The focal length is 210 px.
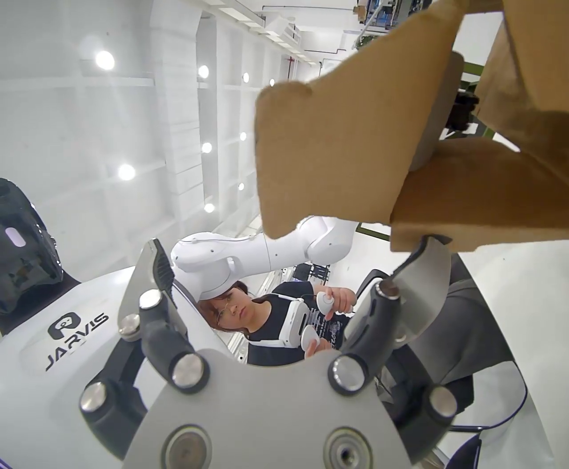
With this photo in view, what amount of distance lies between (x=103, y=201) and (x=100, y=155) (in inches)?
27.51

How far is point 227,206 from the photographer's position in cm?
516.4

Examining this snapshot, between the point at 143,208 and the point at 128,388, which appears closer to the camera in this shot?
the point at 128,388

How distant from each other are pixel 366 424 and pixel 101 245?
14.240ft

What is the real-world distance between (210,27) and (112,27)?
165.4 centimetres

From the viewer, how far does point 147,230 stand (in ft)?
12.799

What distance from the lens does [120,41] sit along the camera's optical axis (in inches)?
110.12

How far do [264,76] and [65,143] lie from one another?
4189 millimetres

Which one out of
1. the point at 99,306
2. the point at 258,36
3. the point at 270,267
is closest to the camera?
the point at 99,306

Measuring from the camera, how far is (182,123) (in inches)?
148.71

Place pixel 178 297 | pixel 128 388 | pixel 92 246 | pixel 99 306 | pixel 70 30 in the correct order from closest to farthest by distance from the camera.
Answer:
pixel 128 388 < pixel 99 306 < pixel 178 297 < pixel 70 30 < pixel 92 246

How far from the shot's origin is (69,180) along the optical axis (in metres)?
2.683

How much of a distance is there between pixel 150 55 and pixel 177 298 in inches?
174.11

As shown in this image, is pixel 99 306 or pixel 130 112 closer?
pixel 99 306

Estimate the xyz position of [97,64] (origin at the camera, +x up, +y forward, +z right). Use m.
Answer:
(2.135, 2.646, -2.506)

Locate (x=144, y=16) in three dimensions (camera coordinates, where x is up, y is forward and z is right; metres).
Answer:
(3.109, 2.934, -2.072)

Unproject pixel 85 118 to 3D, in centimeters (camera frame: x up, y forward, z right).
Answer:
(139.0, 268.9, -266.1)

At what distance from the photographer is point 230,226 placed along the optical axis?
5.439 m

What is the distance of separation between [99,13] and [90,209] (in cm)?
268.3

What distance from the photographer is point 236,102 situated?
4510 mm

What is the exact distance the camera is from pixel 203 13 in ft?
11.555

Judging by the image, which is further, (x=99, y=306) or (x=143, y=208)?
(x=143, y=208)

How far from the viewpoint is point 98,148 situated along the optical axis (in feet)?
9.573
